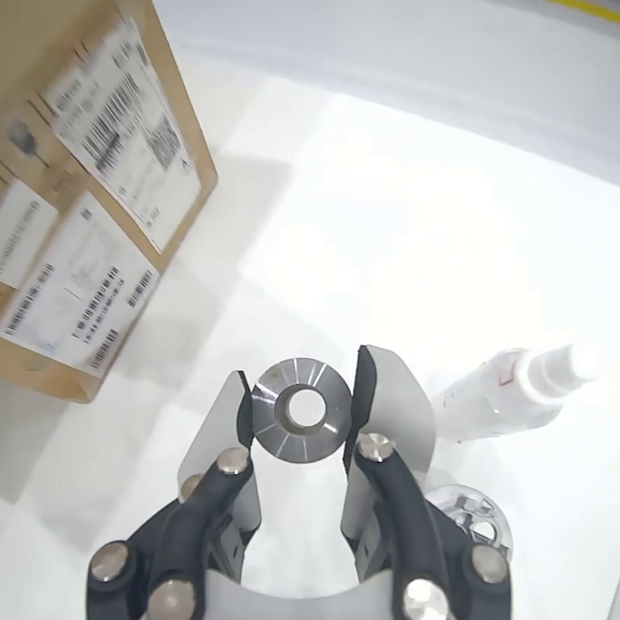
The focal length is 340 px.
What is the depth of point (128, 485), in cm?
25.0
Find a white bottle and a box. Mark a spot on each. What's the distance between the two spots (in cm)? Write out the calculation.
White bottle: at (508, 395), depth ≈ 14.7 cm
Box: at (15, 163), depth ≈ 15.7 cm
Difference in the image plane ≈ 25.8 cm
Depth difference = 15.7 - 14.7 = 1.0 cm
Distance = √(difference in the image plane² + depth difference²) = √(25.8² + 1.0²) = 25.8 cm
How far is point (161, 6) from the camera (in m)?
1.451
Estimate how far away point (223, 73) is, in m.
0.350
